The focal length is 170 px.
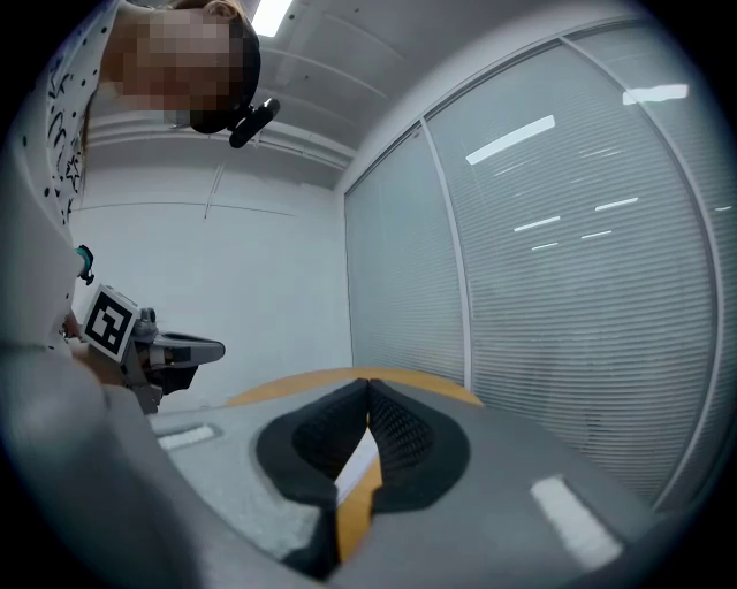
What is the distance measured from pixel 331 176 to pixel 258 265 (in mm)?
1543

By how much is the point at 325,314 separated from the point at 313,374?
2.589 feet

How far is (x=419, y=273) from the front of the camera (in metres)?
1.021

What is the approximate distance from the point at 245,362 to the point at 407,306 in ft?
4.637

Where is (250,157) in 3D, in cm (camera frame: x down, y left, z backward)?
(-161.4, 142.5, -150.7)

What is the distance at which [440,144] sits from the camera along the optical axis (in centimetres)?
86.0

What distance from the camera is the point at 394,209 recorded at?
3.946 ft

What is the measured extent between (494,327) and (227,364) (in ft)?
6.190

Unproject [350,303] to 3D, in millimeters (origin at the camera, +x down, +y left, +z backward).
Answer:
(103, 192, -1668)

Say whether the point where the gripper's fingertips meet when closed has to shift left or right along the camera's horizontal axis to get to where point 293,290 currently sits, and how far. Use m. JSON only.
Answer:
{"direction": "left", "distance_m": 0.730}

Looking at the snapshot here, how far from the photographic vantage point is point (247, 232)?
4.673 feet

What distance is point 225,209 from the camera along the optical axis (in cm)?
132.5

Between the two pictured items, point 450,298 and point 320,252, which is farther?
point 320,252

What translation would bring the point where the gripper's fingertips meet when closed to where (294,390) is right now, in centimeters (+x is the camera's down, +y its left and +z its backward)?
(41.1, 35.3, -61.4)

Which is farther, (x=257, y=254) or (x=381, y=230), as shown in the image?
(x=257, y=254)

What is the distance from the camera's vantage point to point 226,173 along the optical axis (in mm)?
1346

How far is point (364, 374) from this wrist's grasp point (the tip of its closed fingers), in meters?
0.922

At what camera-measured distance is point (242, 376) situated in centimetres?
121.3

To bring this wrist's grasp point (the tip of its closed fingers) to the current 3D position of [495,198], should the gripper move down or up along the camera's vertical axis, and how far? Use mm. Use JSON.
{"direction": "up", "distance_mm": 494}

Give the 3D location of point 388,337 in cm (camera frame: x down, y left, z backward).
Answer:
(32.5, -13.0, -122.2)

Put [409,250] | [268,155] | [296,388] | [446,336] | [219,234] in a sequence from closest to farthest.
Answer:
[296,388] → [446,336] → [409,250] → [219,234] → [268,155]

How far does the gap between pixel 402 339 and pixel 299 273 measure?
116.1 centimetres

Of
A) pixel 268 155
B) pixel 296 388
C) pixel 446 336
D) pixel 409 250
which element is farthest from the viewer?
pixel 268 155

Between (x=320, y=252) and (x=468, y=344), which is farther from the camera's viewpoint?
(x=320, y=252)

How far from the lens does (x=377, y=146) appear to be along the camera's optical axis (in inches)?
53.97

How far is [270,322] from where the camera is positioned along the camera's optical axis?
4.655 ft

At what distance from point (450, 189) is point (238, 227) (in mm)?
1804
